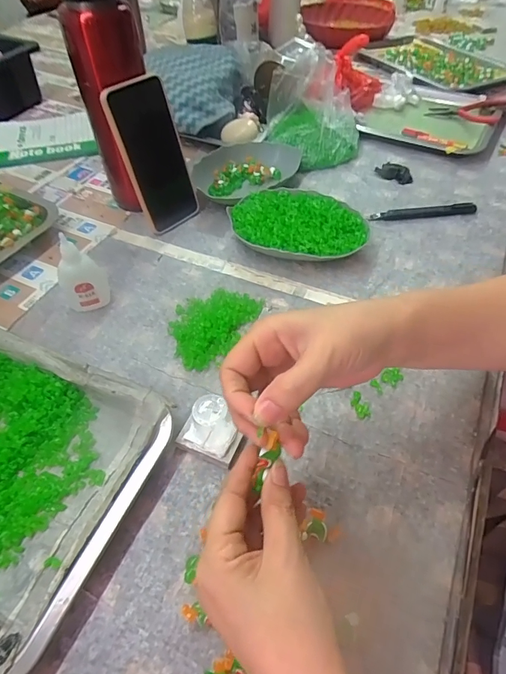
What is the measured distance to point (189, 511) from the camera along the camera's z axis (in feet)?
1.023

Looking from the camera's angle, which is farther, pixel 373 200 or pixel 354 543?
pixel 373 200

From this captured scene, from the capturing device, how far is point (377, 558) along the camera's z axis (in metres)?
0.285

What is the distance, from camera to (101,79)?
431 mm

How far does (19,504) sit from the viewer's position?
1.005 ft

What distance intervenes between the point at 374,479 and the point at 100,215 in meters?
0.469

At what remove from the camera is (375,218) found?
1.732ft

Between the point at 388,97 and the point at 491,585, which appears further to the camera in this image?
the point at 388,97

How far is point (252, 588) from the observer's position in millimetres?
198

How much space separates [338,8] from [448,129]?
1.923 feet

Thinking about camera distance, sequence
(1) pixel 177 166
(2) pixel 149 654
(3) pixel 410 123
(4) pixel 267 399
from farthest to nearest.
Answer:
(3) pixel 410 123 > (1) pixel 177 166 > (2) pixel 149 654 > (4) pixel 267 399

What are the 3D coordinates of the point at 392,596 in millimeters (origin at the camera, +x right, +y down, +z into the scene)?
(93, 175, 272)

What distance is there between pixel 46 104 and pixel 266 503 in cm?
82.1

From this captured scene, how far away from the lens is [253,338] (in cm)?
24.3

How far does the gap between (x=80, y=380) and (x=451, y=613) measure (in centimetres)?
33.1

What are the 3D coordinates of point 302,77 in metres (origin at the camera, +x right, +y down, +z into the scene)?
(0.071, -0.374, 0.583)

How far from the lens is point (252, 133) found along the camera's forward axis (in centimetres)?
64.9

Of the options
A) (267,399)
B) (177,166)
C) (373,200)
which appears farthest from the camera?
(373,200)

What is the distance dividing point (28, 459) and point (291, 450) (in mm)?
226

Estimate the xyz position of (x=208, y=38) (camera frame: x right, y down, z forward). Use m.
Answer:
(-0.080, -0.536, 0.728)

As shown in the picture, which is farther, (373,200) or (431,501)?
(373,200)

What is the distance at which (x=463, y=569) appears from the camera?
0.944 feet

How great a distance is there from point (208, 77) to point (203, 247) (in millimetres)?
328
